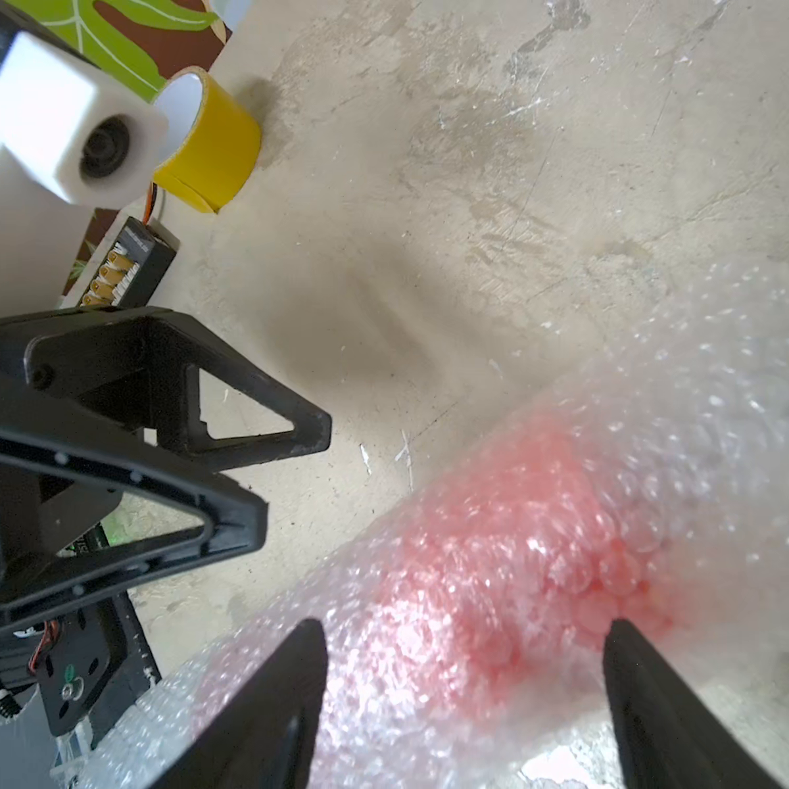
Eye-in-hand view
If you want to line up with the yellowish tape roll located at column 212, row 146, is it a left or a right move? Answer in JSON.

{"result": "left"}

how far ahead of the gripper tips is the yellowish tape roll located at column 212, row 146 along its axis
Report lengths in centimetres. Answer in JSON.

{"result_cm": 32}

